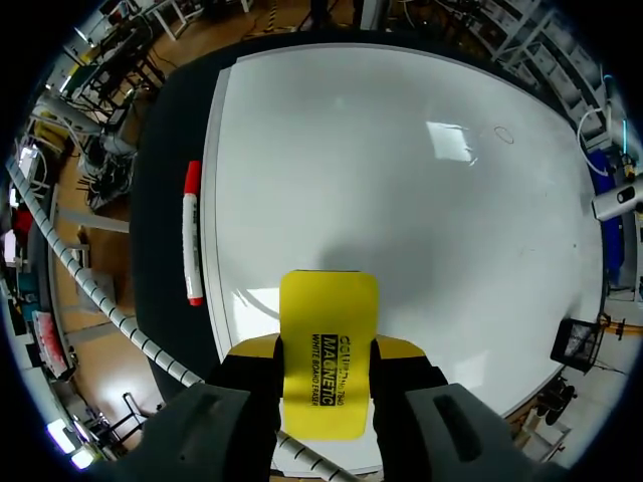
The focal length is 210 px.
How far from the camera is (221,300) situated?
0.556 ft

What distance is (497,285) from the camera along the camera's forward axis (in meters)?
0.17

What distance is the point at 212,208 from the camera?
176 mm

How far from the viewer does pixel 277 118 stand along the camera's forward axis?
0.600 ft

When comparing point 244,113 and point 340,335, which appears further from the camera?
point 244,113

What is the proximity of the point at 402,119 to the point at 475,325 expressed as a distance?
22.8cm

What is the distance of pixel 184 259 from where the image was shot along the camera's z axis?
0.17 m

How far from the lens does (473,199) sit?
0.18 metres

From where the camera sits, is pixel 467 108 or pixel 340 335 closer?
pixel 340 335

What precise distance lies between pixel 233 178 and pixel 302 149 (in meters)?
0.07

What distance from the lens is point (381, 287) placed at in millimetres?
172

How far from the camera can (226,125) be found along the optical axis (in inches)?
7.19

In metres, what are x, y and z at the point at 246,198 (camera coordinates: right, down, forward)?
(-0.071, -0.042, 0.176)

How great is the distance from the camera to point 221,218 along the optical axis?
17.5 cm

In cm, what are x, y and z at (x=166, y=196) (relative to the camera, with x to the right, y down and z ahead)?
(-17.5, -5.4, 17.8)

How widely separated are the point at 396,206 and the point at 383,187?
2.0 centimetres

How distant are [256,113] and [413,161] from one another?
0.549ft

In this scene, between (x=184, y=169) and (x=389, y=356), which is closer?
(x=389, y=356)

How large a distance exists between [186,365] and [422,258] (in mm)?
265

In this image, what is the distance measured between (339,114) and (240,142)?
102 mm

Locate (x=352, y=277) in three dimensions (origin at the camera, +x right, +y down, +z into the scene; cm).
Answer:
(1.2, 1.5, 9.9)
